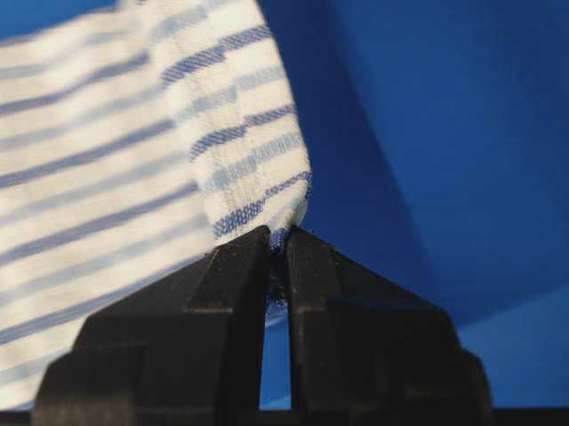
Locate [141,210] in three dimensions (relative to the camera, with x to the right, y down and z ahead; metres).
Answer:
(-0.051, -0.004, 0.211)

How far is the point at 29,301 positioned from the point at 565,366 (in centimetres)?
19.4

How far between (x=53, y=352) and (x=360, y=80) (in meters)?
0.153

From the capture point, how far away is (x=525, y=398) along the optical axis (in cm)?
20.8

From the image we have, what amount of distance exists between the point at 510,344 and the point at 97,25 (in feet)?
0.648

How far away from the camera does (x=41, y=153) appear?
0.213m

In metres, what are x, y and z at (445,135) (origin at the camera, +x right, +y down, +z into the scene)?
(0.065, -0.034, 0.227)

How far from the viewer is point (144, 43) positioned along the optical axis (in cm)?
22.3

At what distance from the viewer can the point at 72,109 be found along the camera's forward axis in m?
0.217

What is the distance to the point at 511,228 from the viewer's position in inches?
8.70

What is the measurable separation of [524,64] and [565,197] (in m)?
0.058

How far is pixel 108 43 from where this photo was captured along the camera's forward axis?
0.730 feet

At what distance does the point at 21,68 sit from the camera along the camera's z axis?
0.220m

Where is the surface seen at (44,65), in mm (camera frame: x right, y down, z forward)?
(-91, -60, 221)

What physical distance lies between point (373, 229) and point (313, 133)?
4.4 cm

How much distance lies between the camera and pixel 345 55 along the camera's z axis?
231 mm

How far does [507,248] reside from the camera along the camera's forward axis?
219 millimetres
